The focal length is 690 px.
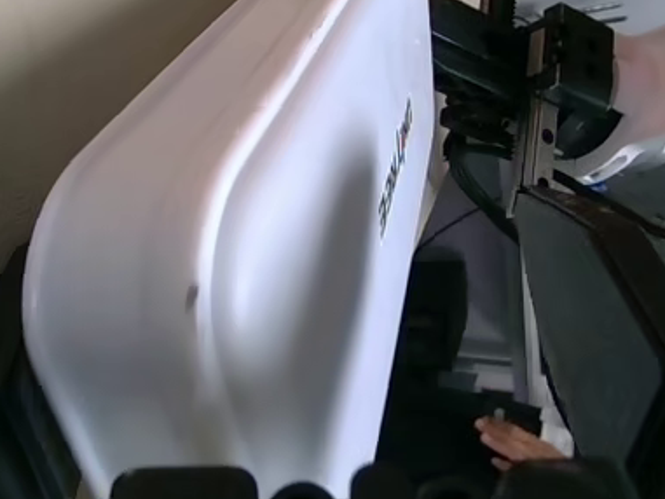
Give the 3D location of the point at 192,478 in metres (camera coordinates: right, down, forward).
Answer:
(-0.013, 0.022, 0.066)

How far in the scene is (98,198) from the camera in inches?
3.33

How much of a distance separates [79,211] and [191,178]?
0.048ft

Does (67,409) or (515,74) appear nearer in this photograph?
(67,409)

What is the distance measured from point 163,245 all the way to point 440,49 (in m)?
0.222

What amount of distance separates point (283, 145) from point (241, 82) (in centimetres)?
1.5

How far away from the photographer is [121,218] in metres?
0.082

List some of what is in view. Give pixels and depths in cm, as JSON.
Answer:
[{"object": "pencil case", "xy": [269, 173], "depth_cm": 9.5}]

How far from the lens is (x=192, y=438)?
8.4 centimetres

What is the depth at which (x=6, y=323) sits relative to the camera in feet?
0.277

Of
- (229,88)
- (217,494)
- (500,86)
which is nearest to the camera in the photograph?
(217,494)

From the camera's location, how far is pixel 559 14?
28.6cm

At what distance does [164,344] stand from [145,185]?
2.0 cm

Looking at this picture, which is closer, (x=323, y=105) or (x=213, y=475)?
(x=213, y=475)

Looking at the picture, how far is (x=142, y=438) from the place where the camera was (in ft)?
0.278

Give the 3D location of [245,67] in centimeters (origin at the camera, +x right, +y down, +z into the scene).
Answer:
(-1.5, -3.1, 11.3)

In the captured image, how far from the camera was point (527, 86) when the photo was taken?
0.293 meters

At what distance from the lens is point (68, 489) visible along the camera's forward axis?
8.8 centimetres
